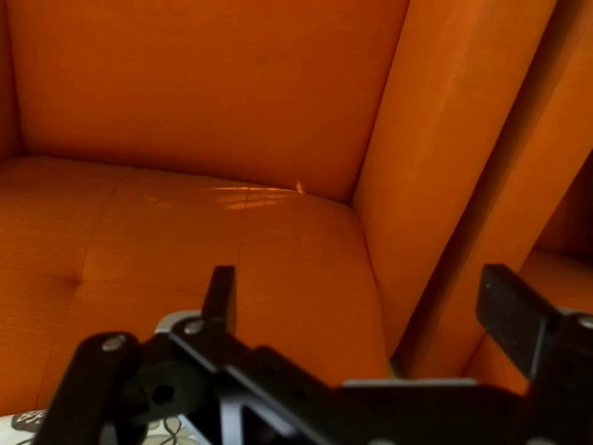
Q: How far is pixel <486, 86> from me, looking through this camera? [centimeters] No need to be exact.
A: 52cm
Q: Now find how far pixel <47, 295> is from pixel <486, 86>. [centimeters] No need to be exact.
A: 56cm
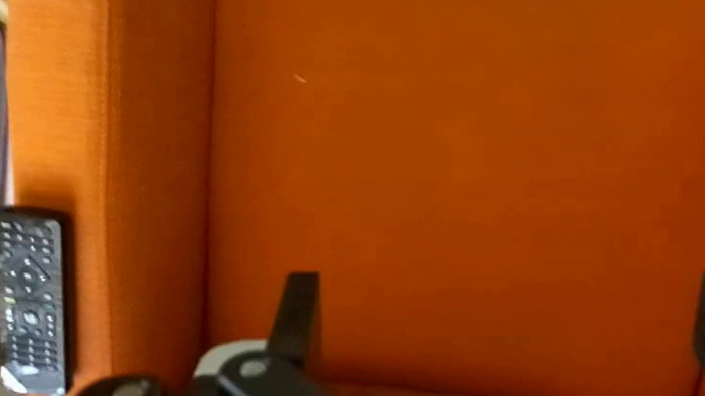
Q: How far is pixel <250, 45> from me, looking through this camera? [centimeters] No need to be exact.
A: 72cm
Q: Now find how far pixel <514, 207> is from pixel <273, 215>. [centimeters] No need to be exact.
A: 26cm
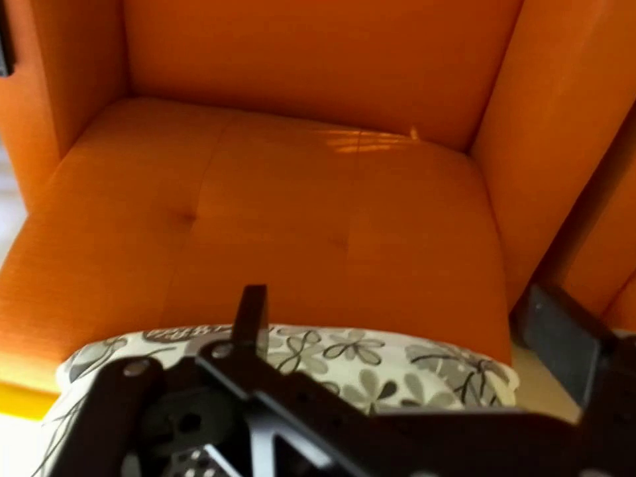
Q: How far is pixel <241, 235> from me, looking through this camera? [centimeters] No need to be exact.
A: 57cm
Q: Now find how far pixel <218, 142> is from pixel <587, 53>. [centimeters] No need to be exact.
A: 46cm
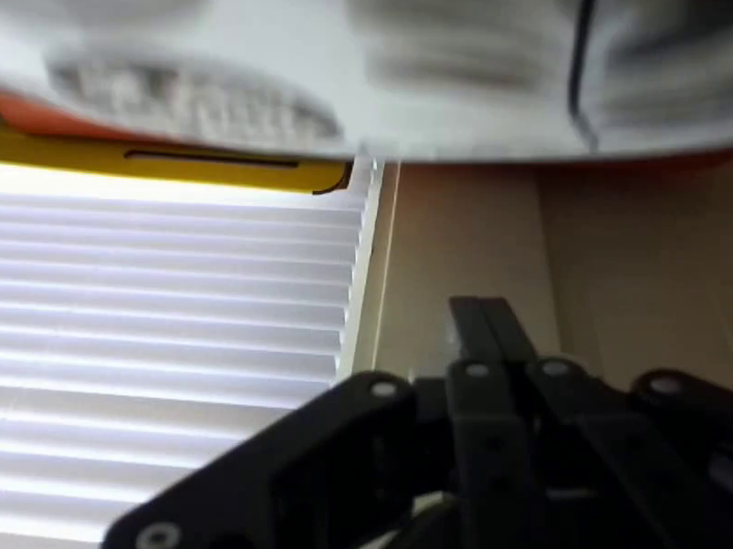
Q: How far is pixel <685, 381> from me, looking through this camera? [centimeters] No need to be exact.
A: 12cm
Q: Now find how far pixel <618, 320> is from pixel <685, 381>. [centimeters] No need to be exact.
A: 33cm
